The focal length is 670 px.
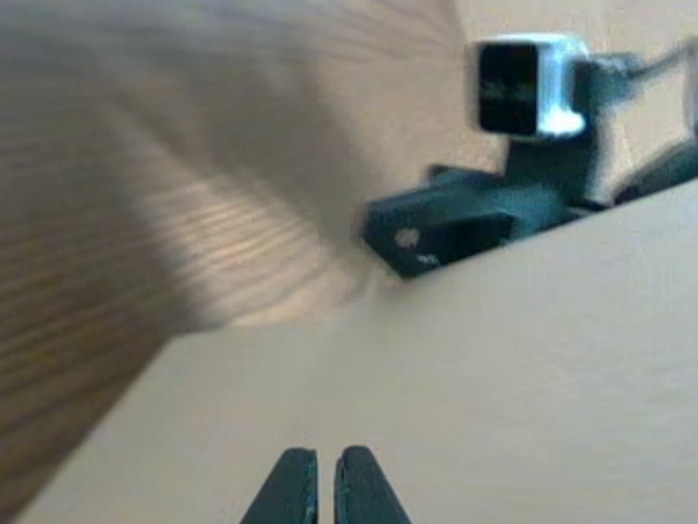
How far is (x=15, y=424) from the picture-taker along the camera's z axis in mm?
235

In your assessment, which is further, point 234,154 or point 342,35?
point 342,35

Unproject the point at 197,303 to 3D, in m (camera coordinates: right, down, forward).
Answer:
(-0.077, 0.021, 0.334)

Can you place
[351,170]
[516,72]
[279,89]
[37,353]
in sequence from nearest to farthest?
[37,353] → [516,72] → [279,89] → [351,170]

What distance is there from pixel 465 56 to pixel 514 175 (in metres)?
0.643

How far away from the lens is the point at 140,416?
261 millimetres

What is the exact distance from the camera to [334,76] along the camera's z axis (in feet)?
1.729

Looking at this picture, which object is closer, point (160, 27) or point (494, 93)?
point (494, 93)

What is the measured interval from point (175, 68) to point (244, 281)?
4.79 inches

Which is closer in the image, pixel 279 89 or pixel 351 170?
pixel 279 89

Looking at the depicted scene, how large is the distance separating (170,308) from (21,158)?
98 millimetres

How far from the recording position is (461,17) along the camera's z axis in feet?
2.971

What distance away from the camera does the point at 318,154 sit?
479 mm

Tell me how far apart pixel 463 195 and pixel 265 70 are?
0.220 meters

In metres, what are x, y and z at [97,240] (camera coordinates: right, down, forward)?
(-0.109, -0.009, 0.283)

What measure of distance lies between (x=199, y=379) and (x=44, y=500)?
7.1 cm

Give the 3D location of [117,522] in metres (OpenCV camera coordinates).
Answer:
(-0.071, 0.080, 0.201)

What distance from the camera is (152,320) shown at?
11.99 inches

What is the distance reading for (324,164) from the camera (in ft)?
1.585

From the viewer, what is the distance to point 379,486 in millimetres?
81

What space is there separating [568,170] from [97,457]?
0.756ft

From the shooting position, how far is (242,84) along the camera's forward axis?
0.406 meters

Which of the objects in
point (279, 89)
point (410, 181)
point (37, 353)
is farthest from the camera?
point (410, 181)
